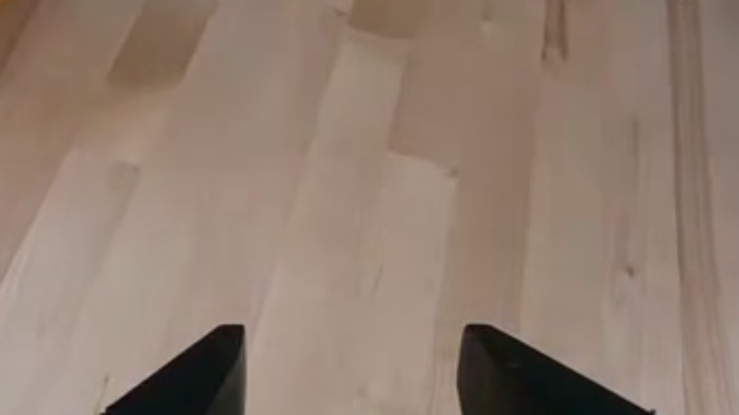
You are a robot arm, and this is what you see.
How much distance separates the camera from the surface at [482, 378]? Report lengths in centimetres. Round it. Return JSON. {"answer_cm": 10}
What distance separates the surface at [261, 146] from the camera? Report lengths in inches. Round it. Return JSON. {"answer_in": 17}
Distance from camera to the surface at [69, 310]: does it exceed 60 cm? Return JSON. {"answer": false}
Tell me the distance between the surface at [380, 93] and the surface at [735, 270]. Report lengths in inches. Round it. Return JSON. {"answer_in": 10}
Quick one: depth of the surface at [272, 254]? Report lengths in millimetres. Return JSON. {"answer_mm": 403}
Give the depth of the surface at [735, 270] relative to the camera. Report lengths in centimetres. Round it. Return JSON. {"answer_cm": 46}
